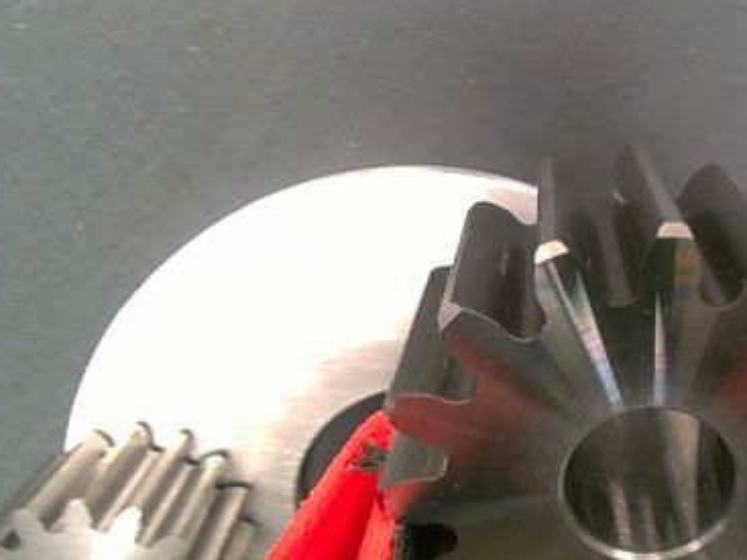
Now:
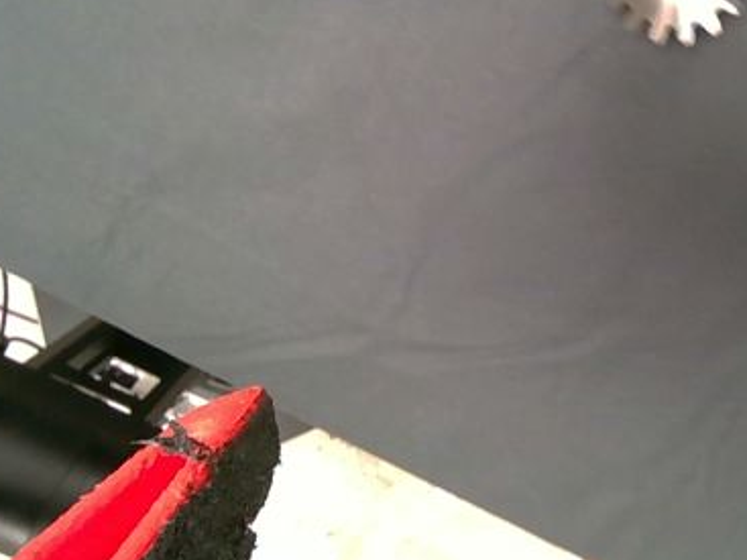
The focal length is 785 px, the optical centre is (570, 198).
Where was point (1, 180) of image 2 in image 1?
out of view
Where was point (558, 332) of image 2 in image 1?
out of view
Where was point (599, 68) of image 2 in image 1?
out of view
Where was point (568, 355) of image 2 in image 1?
out of view
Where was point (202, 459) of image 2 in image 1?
on the gripper
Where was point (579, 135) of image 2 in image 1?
out of view
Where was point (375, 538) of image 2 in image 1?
out of view
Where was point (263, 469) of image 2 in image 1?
on the gripper
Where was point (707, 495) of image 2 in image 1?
out of view
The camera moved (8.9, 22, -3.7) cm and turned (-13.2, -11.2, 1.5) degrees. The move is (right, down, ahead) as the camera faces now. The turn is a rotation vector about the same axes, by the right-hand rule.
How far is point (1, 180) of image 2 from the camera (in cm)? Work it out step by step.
Match in image 1: out of view, so can't triangulate
Depth by eye ≈ 30.6 cm
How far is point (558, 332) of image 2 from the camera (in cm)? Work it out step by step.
Match in image 1: out of view, so can't triangulate
Depth by eye ≈ 33.5 cm
